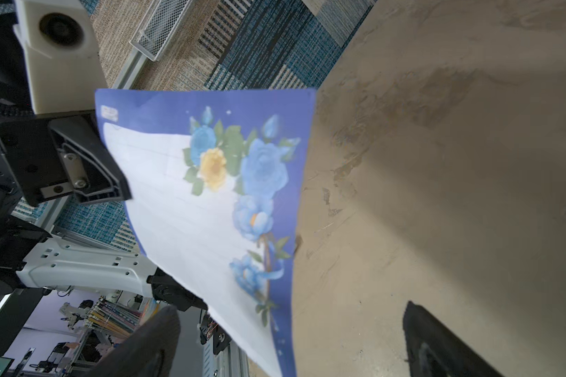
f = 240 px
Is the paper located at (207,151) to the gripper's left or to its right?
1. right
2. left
2.
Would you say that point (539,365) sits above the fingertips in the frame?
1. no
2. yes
1.
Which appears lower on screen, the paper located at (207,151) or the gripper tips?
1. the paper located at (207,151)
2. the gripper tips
2.
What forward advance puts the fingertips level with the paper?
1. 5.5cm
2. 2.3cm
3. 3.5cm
3.
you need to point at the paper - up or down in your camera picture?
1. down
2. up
2.
